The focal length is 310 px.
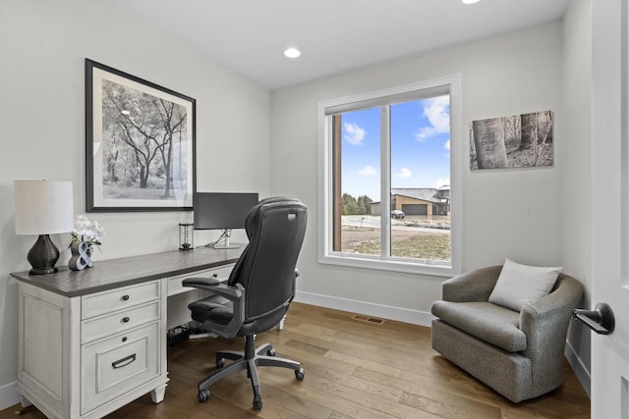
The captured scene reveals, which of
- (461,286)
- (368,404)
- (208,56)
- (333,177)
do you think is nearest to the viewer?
(368,404)

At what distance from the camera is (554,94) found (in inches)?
102

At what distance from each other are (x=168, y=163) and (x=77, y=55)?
0.98 metres

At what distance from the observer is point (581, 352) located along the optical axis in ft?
6.97

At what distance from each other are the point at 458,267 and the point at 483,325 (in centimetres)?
99

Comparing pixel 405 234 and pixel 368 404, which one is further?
pixel 405 234

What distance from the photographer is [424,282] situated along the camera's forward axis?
3.14 metres

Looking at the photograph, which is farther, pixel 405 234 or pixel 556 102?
pixel 405 234

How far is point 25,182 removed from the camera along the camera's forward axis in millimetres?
1688

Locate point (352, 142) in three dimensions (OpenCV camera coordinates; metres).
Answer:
(0.46, -0.82, 3.76)

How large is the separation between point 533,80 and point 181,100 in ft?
10.4

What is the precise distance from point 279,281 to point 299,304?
6.64ft

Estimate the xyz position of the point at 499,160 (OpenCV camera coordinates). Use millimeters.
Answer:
(1677, -445, 2779)

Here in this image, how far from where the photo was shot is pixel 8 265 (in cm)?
184

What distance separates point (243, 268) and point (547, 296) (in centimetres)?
194

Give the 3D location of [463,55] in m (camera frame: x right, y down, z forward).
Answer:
(1.43, -1.48, 2.95)

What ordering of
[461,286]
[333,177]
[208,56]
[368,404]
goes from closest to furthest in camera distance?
[368,404] → [461,286] → [208,56] → [333,177]

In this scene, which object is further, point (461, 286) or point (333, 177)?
point (333, 177)

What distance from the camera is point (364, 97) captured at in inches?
137

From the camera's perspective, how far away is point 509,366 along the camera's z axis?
6.12ft

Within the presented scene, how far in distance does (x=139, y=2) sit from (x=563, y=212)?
12.4 ft

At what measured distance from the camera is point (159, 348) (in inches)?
75.0

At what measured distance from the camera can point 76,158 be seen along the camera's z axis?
216 cm
